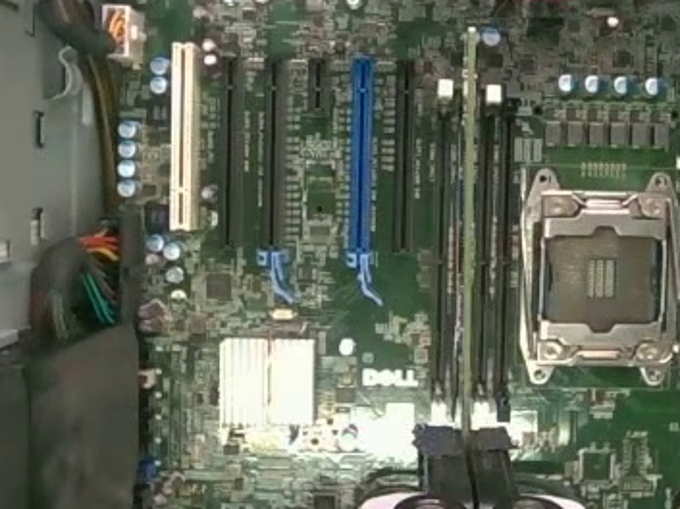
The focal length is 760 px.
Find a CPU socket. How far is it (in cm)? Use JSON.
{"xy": [601, 303], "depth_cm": 36.3}
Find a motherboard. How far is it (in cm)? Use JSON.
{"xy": [440, 197], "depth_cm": 35.9}
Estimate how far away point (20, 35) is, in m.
0.283
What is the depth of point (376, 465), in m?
0.366
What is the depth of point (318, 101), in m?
0.352
